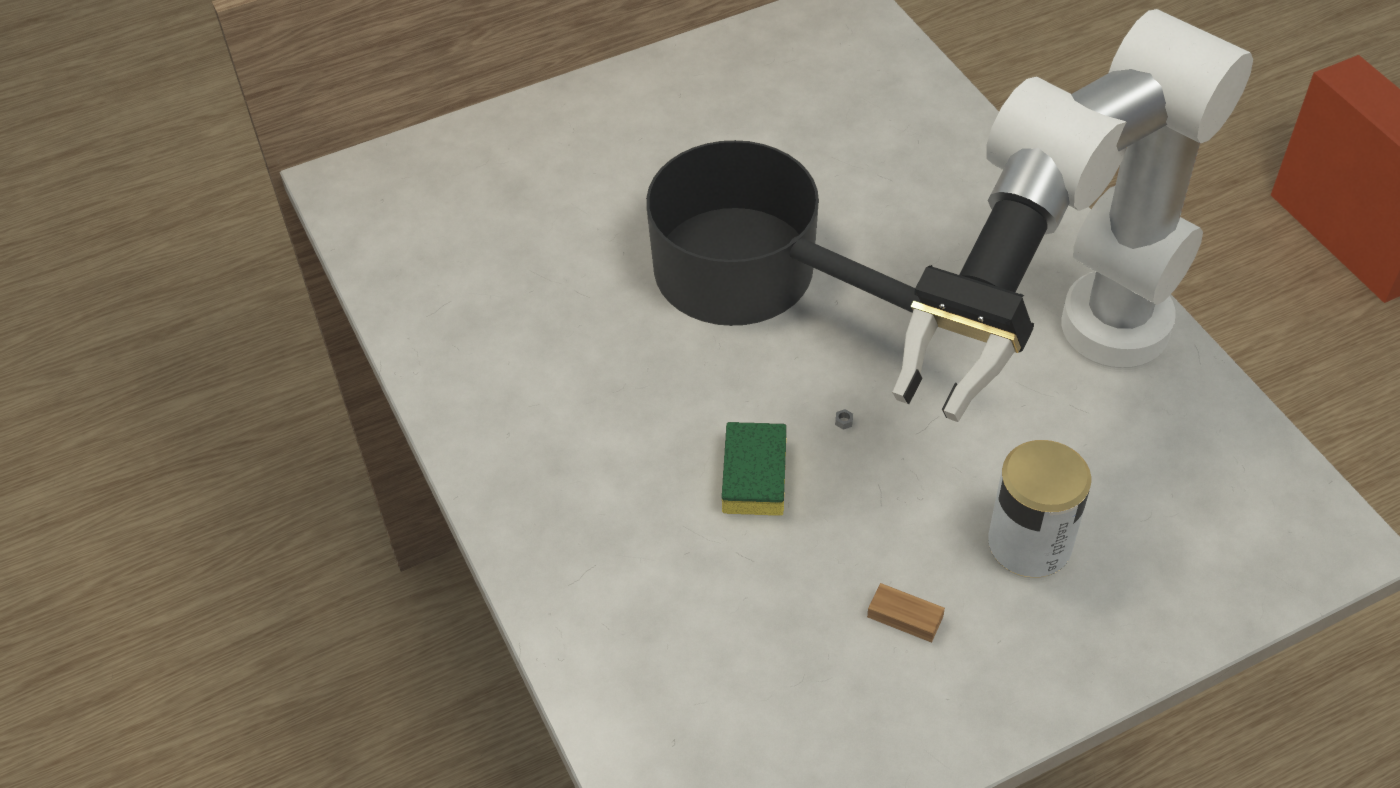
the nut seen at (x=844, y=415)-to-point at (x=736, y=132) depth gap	26 cm
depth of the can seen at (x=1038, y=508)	130 cm
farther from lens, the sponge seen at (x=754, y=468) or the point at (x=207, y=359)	the point at (x=207, y=359)
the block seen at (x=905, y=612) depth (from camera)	135 cm
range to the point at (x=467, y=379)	155 cm
